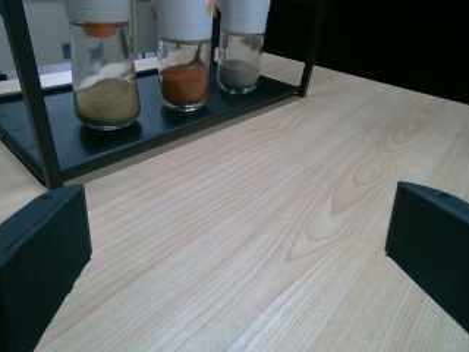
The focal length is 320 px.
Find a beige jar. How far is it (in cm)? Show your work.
Position in the image: (107, 88)
Edge pixels: (72, 66), (133, 62)
Span in pixels = sqrt((133 - 72)**2 + (66 - 62)**2) = 61 px
True span ~ 6.0 cm
Depth = focal length * true span / span in pixels = 320 * 6.0 / 61 = 31.5 cm
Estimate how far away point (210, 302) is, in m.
0.194
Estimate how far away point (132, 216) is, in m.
0.256
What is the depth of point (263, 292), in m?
0.204
